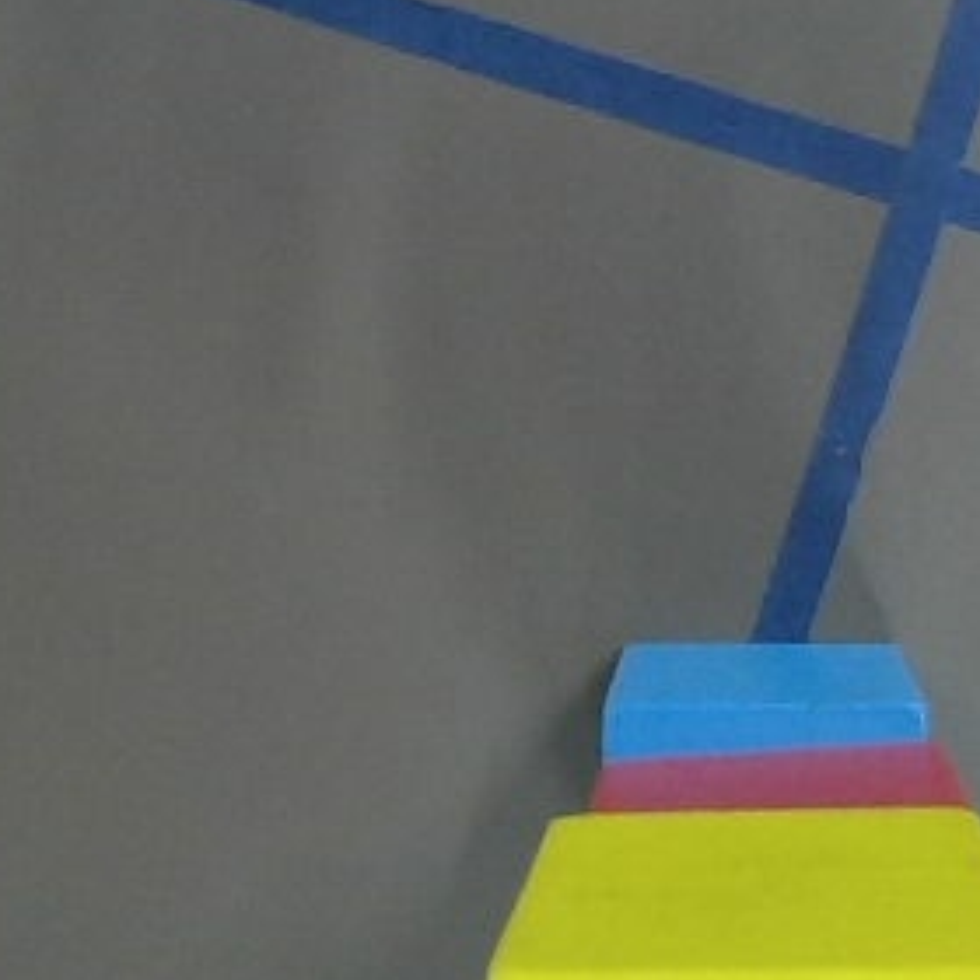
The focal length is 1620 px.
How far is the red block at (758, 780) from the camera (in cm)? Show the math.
Physical size: about 4.9 cm
Edges: (595, 787), (952, 772)
Apparent size = sqrt((952 - 595)^2 + (787 - 772)^2) = 357 px
Distance from the camera = focal length * physical size / apparent size = 1620 * 4.9 / 357 = 22.2 cm
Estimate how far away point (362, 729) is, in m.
0.293
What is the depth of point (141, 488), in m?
0.289
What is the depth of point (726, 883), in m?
0.170
